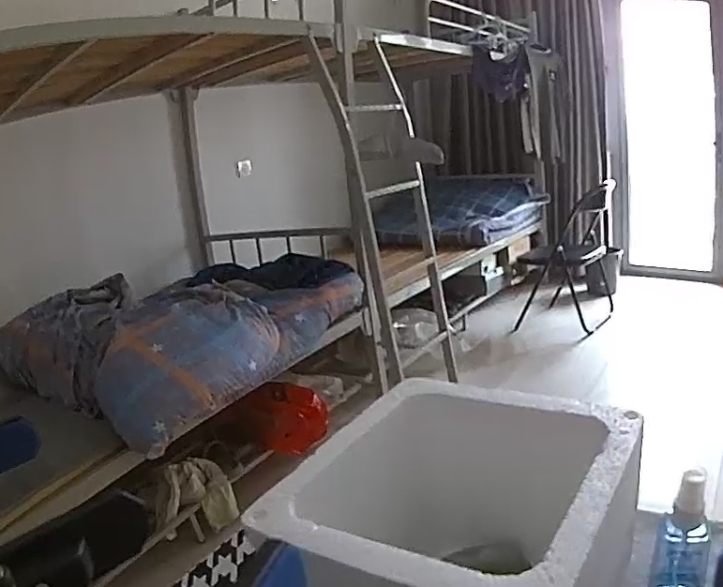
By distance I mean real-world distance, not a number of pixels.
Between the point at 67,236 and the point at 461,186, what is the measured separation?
2.387m

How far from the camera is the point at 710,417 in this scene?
1761 mm

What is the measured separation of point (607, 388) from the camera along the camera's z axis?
2098 mm

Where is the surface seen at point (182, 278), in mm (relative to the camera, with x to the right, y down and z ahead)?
(-812, -86, 2512)

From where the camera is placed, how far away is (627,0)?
3.039m

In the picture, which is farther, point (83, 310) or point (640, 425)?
point (83, 310)

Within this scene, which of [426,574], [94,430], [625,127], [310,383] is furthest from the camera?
[625,127]

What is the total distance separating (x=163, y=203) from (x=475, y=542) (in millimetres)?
2331

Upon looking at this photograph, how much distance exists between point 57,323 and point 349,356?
4.017ft

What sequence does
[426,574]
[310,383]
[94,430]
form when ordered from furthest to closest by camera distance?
[310,383], [94,430], [426,574]

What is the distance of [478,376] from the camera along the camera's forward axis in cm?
237.1

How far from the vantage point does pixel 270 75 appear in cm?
258.3

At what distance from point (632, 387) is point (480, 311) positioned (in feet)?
3.895

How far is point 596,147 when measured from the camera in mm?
3223

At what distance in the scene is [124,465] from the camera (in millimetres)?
1308

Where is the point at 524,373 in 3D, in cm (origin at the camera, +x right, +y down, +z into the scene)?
(68.4, 33.5, 233.4)

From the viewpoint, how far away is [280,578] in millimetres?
98

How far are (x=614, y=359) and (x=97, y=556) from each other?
2520 millimetres

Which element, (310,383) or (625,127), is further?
(625,127)

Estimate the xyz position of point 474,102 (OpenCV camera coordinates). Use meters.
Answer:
(0.686, -1.290, 3.656)

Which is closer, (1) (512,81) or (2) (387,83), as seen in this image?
(2) (387,83)

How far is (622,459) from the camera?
0.257 metres

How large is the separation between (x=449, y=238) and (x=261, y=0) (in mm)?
1570
